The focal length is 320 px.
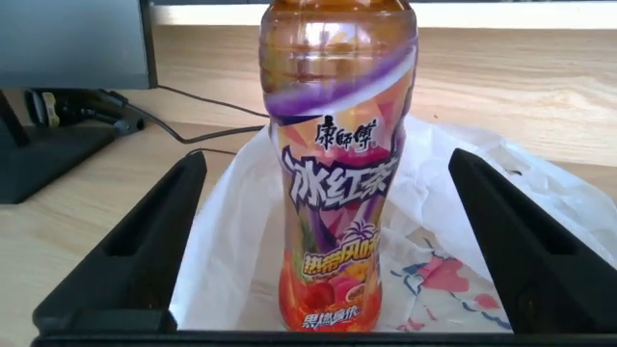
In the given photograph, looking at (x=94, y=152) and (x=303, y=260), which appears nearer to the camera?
(x=303, y=260)

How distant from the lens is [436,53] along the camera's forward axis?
1.232ft

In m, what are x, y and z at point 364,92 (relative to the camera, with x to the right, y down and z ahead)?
(0.020, -0.028, 0.105)

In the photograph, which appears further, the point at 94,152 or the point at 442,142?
the point at 94,152

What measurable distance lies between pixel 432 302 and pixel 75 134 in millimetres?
497

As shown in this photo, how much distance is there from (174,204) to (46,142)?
18.39 inches

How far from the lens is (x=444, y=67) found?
1.243ft

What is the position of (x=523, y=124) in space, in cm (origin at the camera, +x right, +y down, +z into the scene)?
(26.6, -6.2, 38.3)

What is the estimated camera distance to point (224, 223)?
16.1 centimetres

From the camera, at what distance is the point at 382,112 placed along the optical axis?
0.365 feet

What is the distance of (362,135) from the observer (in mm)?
113

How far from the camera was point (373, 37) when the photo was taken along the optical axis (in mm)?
101

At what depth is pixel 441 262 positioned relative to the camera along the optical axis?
0.806ft

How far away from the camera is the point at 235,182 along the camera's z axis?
0.172 m

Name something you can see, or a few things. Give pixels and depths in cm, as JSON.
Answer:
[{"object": "bottle", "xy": [339, 115], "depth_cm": 10.8}]

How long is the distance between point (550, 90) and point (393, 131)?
0.353 meters

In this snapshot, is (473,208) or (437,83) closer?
(473,208)

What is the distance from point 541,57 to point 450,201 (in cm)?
23.3
